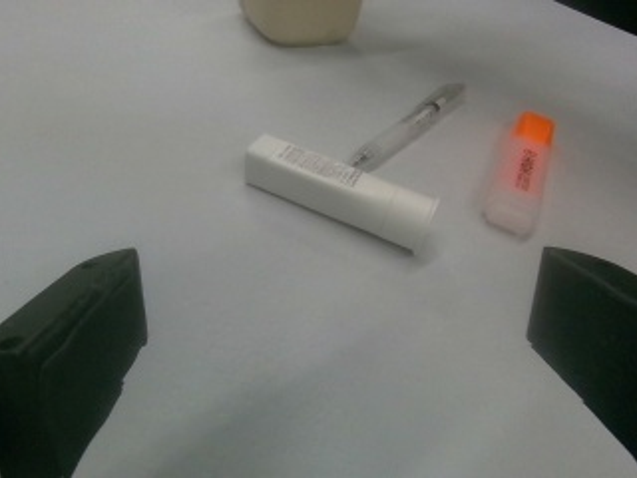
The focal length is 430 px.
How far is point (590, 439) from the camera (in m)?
0.146
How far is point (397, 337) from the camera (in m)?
0.164
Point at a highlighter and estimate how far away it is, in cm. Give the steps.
Pixel: (516, 194)
Edge pixels: (501, 165), (544, 180)
Size in pixels = sqrt((544 - 501)^2 + (180 - 165)^2) = 46 px
Actual size: about 2.3 cm
Distance from the camera = focal length * actual size / size in pixels = 430 * 2.3 / 46 = 21.5 cm
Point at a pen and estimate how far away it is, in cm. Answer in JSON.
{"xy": [381, 148], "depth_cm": 24.5}
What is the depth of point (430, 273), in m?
0.189
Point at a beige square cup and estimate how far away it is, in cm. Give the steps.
Pixel: (295, 22)
Edge pixels: (251, 22), (355, 22)
Size in pixels = 355 - 251 = 104 px
Actual size: about 8.0 cm
Distance from the camera = focal length * actual size / size in pixels = 430 * 8.0 / 104 = 33.1 cm
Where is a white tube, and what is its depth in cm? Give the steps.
Pixel: (299, 174)
Edge pixels: (247, 156), (430, 228)
Size in pixels = sqrt((430 - 247)^2 + (228 - 156)^2) = 197 px
Actual size: about 8.8 cm
Distance from the camera = focal length * actual size / size in pixels = 430 * 8.8 / 197 = 19.2 cm
